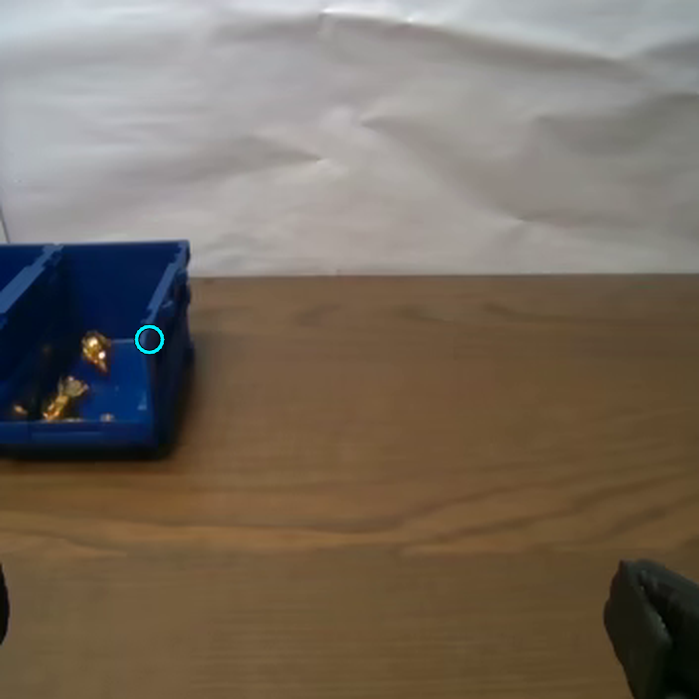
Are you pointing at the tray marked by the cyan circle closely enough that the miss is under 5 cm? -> No
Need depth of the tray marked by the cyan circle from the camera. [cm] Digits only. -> 35.7
